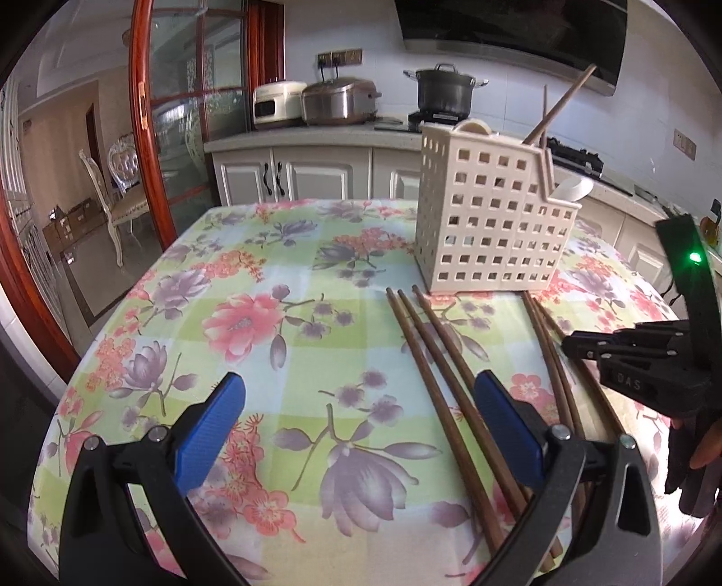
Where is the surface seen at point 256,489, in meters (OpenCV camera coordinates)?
(-0.058, 0.109, 0.122)

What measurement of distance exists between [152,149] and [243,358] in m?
1.184

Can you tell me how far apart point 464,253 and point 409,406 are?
0.136m

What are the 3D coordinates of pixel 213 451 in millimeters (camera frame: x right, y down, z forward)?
(-51, 54, 76)

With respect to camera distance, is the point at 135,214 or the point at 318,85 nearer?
the point at 318,85

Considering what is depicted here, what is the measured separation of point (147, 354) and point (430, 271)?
27.1 centimetres

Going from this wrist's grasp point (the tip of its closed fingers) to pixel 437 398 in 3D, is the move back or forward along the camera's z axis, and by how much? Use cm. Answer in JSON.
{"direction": "forward", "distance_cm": 3.8}

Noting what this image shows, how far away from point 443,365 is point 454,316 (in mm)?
60

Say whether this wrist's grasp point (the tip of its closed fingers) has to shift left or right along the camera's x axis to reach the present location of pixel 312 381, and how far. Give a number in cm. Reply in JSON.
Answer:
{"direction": "left", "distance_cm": 3.2}

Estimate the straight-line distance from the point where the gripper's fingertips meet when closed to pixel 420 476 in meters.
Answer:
0.075

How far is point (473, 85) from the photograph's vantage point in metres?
0.669

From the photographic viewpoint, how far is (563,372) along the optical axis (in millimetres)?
173

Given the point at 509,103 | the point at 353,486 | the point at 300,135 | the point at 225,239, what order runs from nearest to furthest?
the point at 353,486, the point at 225,239, the point at 300,135, the point at 509,103

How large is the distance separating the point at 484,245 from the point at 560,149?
0.787 metres

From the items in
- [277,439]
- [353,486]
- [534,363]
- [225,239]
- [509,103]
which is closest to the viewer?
[353,486]

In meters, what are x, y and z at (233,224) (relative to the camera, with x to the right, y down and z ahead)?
(-0.199, -0.114, 0.397)

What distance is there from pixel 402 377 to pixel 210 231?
14.40 inches

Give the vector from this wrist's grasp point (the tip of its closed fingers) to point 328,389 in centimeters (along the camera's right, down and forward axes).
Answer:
(-2.1, 2.7, 4.9)

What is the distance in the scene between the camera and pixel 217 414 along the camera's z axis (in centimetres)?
8.4

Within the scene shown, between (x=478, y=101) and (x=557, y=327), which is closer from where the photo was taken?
(x=557, y=327)

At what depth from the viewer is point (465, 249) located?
0.735 feet

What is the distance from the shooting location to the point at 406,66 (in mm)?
928

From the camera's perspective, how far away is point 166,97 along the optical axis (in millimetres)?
762

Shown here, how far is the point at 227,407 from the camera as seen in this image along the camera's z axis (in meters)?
0.092

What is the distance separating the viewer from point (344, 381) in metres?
0.185

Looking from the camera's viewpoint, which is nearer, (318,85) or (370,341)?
(370,341)

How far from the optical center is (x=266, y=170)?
0.918m
